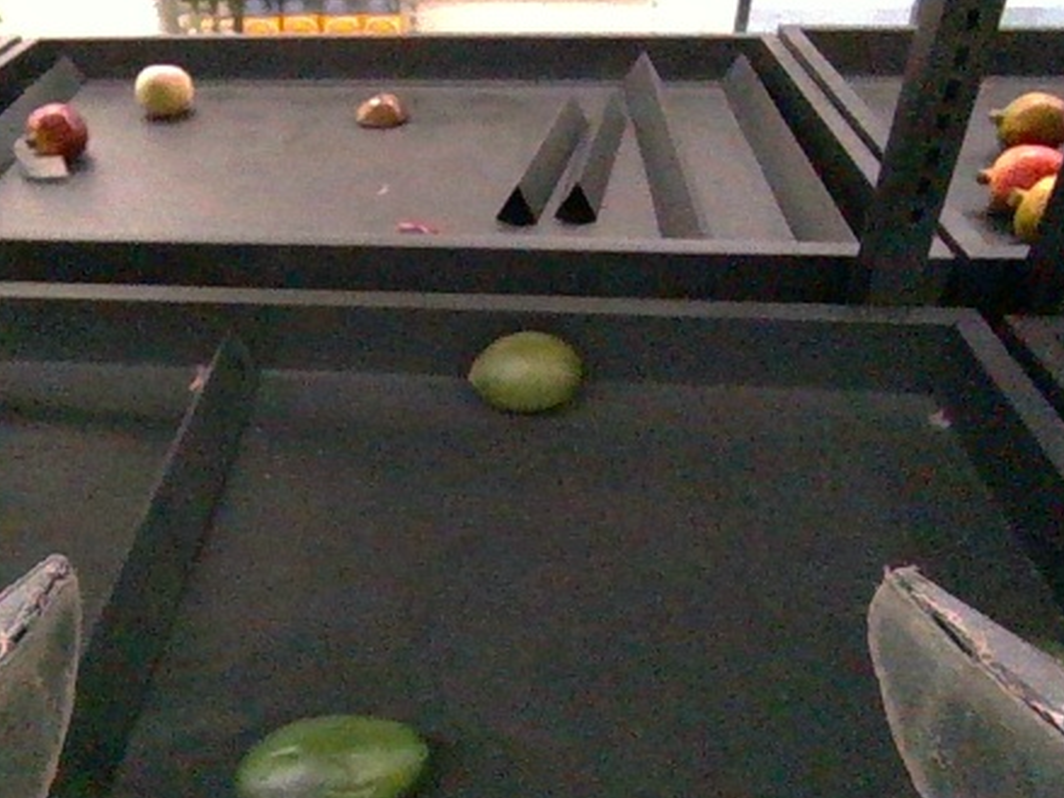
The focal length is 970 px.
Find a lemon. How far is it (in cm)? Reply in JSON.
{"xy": [527, 372], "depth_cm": 79.1}
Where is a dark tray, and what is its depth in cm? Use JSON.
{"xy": [607, 595], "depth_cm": 64.1}
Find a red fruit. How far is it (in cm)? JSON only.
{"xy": [59, 139], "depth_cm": 121.1}
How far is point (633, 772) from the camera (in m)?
0.528
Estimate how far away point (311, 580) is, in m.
0.662
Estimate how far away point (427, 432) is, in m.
0.798
